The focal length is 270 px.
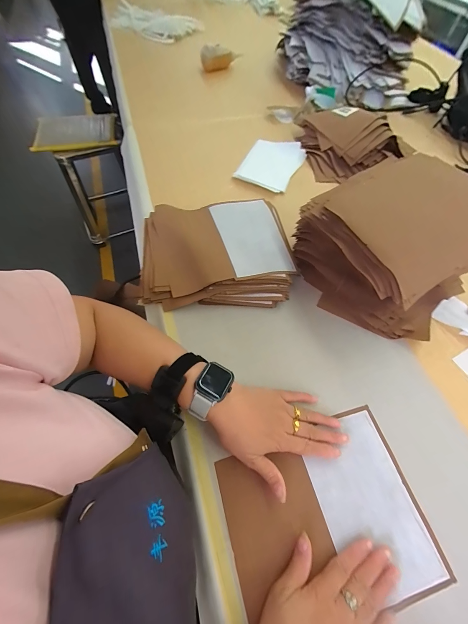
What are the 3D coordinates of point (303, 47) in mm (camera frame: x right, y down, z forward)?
(208, -787, 797)

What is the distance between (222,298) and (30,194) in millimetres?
1423

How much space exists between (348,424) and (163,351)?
267 mm

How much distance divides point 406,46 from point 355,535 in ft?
3.855

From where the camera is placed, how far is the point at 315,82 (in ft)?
2.622

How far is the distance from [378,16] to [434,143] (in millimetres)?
344

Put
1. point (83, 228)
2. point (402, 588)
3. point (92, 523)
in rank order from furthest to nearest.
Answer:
point (83, 228), point (402, 588), point (92, 523)

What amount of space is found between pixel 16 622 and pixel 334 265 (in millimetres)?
475

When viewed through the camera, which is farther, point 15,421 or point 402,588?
point 402,588

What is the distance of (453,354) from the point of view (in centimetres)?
42.4

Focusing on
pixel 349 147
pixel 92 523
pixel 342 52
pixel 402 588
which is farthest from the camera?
pixel 342 52

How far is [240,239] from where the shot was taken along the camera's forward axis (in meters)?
0.483

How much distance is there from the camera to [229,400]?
0.325 meters

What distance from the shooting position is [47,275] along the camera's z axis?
24.4 cm

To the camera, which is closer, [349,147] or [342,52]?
[349,147]

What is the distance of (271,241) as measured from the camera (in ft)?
1.552

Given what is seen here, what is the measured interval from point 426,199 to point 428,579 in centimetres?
49.9

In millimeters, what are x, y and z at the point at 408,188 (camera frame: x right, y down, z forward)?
(283, -201, 435)

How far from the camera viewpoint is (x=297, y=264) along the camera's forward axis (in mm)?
501

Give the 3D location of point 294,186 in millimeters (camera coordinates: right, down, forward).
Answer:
(138, -286, 609)

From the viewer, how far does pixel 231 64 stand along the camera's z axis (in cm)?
86.7

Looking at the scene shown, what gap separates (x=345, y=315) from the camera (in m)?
0.451

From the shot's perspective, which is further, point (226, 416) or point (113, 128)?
point (113, 128)
